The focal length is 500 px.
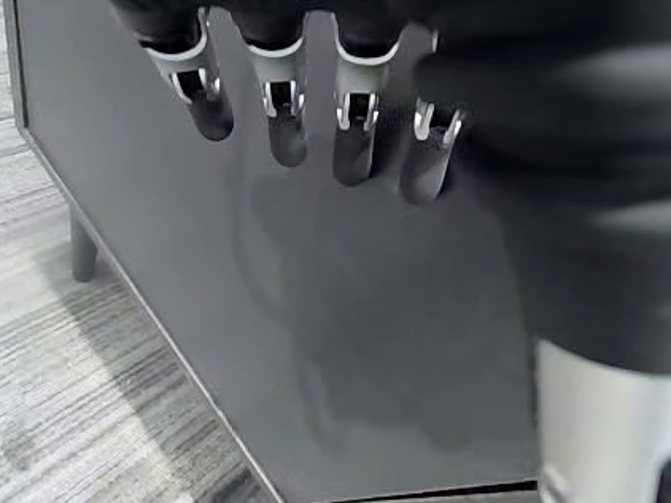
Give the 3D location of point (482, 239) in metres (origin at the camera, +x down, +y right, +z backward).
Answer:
(-0.003, 0.045, -0.151)

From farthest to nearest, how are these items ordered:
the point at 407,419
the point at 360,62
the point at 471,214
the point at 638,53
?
the point at 407,419 → the point at 471,214 → the point at 360,62 → the point at 638,53

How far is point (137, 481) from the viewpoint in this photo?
501 mm

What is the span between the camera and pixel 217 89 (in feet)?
0.443

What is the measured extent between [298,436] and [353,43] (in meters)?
0.258

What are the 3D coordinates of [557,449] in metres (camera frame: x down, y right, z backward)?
(0.031, 0.034, -0.076)

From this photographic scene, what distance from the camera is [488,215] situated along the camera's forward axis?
145mm

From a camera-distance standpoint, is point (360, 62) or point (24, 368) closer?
point (360, 62)

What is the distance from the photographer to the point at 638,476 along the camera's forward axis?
0.069m

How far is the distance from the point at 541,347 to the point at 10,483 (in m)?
0.542

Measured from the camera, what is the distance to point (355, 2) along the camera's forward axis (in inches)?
2.79

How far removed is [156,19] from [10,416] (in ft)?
1.706

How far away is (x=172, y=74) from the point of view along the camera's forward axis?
121mm

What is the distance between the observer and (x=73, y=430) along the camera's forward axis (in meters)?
0.490

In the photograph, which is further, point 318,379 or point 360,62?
point 318,379

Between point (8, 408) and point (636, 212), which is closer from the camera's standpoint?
point (636, 212)

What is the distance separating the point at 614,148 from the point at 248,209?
197mm

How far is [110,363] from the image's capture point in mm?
531

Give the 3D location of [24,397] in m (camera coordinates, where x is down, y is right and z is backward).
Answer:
(0.143, -0.305, -0.484)

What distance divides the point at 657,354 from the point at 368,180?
121mm

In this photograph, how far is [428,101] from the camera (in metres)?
0.067

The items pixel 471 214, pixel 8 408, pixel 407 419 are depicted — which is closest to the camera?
pixel 471 214

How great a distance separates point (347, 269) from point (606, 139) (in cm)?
15.6
